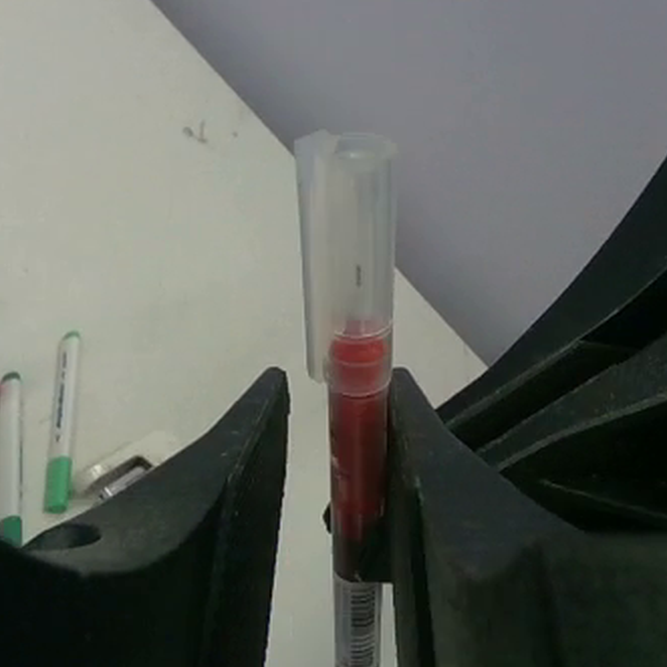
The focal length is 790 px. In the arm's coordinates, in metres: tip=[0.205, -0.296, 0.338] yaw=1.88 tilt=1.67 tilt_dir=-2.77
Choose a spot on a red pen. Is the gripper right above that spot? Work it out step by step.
Red pen: at (343, 172)
Going straight down, the gripper lands: below the image
Gap right in the image ≈ -0.028 m
Gap up in the image ≈ -0.004 m
Image right, in the arm's axes = (cos(yaw), sin(yaw)) = (cos(1.88), sin(1.88)) = (-0.304, 0.953)
Image up, in the arm's axes = (-sin(yaw), cos(yaw)) = (-0.953, -0.304)
Move = gap right * image right + gap up * image up = -0.028 * (-0.304, 0.953) + (-0.004) * (-0.953, -0.304) = (0.012, -0.025) m
Goal = tip + move = (0.205, -0.296) + (0.012, -0.025) = (0.217, -0.321) m
Length of the move = sqrt(0.012^2 + (-0.025)^2) = 0.028 m
Lined up (within 0.02 m)? 0.028 >= 0.02, so no
